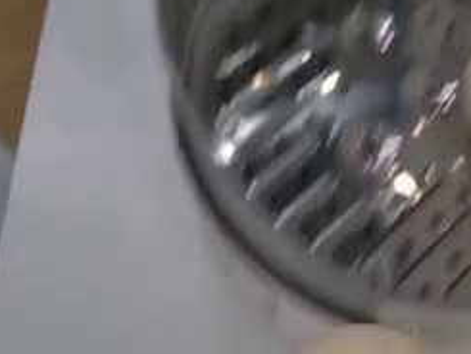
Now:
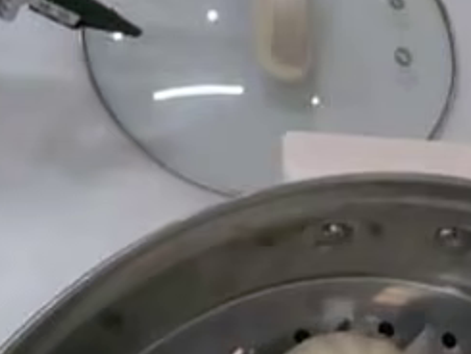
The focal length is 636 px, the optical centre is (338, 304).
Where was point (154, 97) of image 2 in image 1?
out of view
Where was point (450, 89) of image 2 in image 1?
out of view
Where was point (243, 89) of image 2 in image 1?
out of view
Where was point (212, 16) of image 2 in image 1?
out of view
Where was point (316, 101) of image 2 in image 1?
out of view
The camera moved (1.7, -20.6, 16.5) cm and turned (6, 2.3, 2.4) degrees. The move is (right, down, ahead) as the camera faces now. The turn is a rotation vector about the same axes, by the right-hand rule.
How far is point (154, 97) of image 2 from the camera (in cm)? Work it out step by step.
Match in image 1: out of view, so can't triangulate
Depth by eye ≈ 44.5 cm
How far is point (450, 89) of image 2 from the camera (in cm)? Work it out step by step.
Match in image 1: out of view, so can't triangulate
Depth by eye ≈ 48.6 cm
